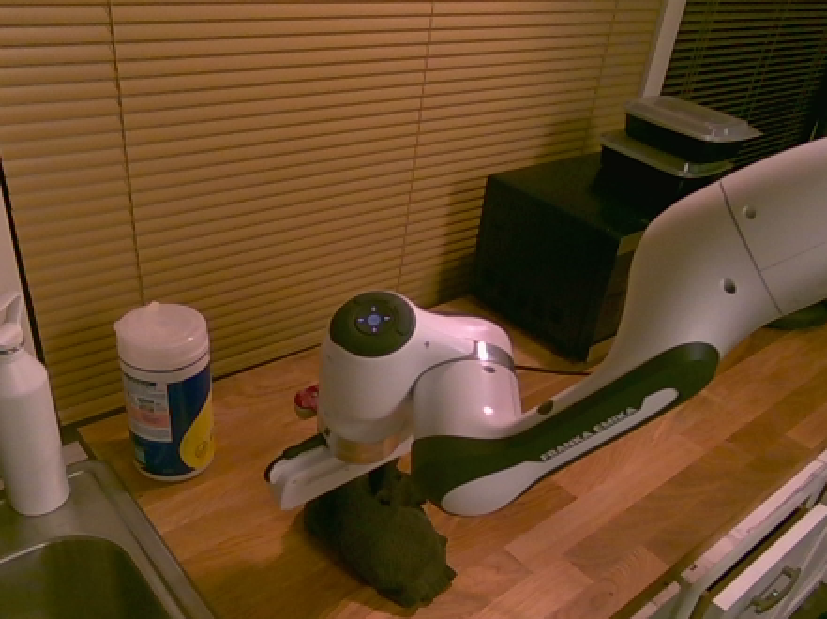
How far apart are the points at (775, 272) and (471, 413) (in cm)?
24.2
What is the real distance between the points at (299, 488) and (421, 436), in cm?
17.9
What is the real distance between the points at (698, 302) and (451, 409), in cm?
20.6
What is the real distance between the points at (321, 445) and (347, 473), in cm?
7.0
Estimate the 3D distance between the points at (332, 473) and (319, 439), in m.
0.055
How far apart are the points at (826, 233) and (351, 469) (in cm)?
47.9
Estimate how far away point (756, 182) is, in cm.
51.1
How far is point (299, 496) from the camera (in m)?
0.770
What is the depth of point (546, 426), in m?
0.571
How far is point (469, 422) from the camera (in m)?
0.609
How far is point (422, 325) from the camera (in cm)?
62.4
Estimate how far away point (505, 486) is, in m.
0.603
